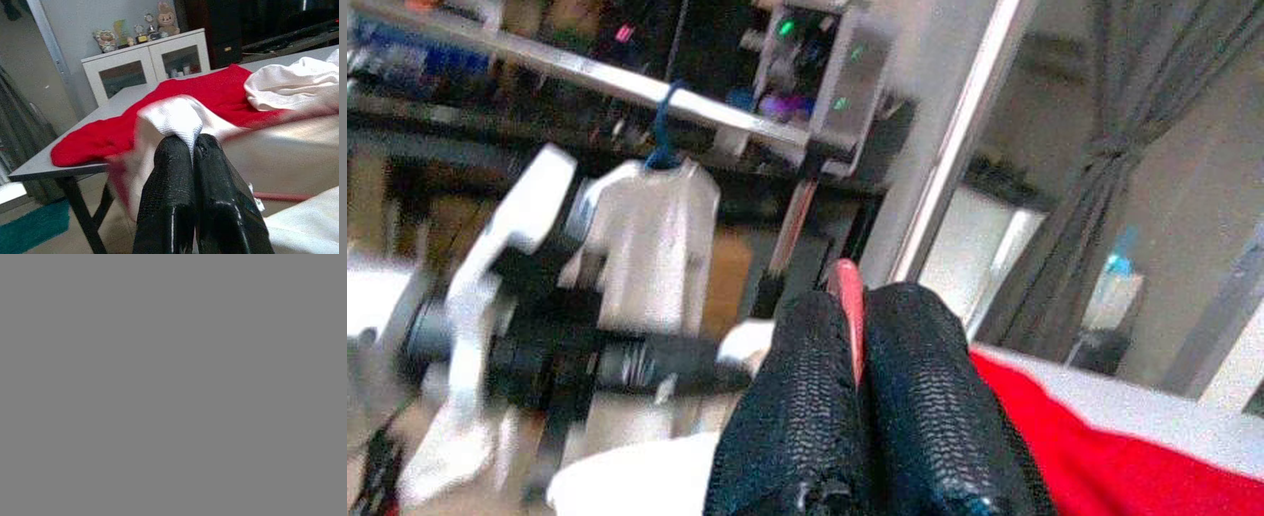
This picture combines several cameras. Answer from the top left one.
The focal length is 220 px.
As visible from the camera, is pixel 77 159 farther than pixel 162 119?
Yes

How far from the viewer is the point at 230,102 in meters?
0.519

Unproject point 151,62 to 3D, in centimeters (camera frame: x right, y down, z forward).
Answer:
(-11.7, -37.6, 123.7)

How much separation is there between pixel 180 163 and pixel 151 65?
48.58 inches

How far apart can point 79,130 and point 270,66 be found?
0.454m

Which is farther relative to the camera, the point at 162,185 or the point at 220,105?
the point at 220,105

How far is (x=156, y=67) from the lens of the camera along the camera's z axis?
1.254 meters

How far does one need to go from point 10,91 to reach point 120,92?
2.196ft

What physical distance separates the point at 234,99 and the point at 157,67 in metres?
0.824

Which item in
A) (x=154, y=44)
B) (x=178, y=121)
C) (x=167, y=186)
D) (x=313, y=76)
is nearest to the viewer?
(x=167, y=186)

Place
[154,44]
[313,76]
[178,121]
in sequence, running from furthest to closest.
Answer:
[154,44] → [313,76] → [178,121]

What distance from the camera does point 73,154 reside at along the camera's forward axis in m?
0.439

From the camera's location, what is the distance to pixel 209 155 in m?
0.074

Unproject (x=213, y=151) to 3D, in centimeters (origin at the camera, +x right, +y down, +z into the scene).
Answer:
(1.5, 0.9, 7.5)

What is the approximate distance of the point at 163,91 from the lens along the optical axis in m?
0.757

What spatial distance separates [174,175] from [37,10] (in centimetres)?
163.1

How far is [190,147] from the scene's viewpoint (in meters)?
0.079

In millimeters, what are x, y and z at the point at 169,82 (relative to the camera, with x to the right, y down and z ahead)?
(-9, -181, 859)

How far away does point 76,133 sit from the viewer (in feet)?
1.653

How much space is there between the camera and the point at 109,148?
1.349 feet

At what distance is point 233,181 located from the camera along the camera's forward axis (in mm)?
64

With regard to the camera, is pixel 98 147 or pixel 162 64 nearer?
pixel 98 147

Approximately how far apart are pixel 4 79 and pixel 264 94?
4.343 ft
